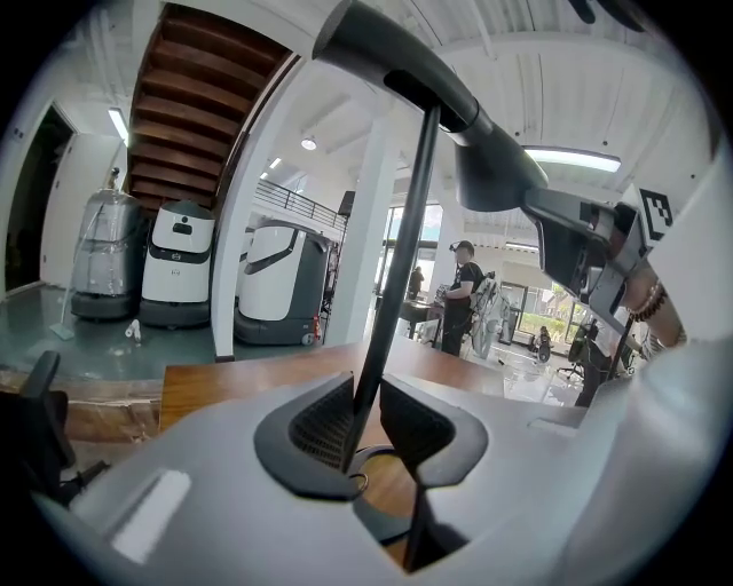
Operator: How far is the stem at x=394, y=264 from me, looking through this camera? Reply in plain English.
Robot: It's roughly 3.7 in from the lens.
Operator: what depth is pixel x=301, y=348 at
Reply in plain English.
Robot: About 56.5 in from the camera.
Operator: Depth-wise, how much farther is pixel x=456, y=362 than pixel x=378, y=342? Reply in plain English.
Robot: Pixel x=456, y=362 is 25.2 in farther back.
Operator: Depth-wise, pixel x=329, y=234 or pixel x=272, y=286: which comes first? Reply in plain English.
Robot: Pixel x=272, y=286 is nearer the lens.
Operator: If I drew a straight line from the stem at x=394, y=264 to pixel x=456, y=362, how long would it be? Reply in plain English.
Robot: Around 33.0 in, point to point.
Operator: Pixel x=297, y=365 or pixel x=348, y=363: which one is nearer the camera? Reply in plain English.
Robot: Pixel x=297, y=365, by the look of it.
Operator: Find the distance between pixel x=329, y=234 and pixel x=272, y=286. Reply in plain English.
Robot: Looks like 250.9 in.
